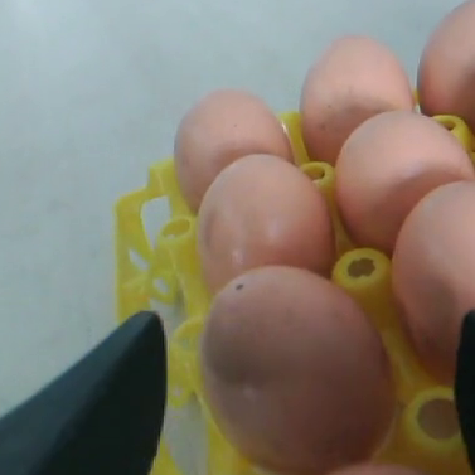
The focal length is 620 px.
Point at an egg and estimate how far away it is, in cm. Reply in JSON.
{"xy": [296, 371], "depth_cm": 12.4}
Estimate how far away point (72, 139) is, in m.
0.371
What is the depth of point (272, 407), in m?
0.124
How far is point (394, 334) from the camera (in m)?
0.152
